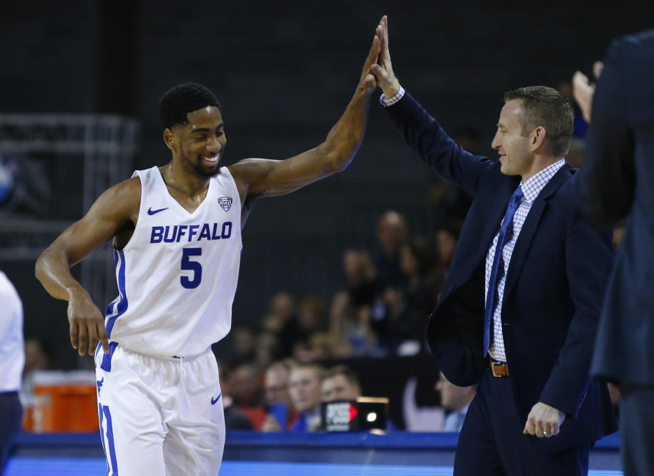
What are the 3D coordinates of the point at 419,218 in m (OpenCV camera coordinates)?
(1.14, -0.24, 21.52)

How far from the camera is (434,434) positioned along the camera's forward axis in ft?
29.2

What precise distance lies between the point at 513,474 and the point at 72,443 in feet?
16.4

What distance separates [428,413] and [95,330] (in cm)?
602

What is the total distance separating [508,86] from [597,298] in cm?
1753

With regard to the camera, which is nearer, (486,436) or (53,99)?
(486,436)

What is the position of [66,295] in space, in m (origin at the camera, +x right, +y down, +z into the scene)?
(-1.01, 0.23, 6.79)

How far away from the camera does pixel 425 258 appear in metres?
17.0

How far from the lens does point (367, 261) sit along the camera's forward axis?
18781mm

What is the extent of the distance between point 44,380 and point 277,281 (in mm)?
6092

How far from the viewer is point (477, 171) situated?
23.2 feet

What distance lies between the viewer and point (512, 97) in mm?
6633

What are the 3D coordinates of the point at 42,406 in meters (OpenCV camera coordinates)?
(-2.48, 1.47, 15.21)

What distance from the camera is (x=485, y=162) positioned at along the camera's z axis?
7.15 metres

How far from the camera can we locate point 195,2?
25.1m

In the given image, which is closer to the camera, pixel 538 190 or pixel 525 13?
pixel 538 190

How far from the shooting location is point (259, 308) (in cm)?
2314

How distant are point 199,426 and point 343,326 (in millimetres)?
10995

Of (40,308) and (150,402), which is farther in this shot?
(40,308)

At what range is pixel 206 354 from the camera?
7.30 metres

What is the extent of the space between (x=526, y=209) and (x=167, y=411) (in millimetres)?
1697
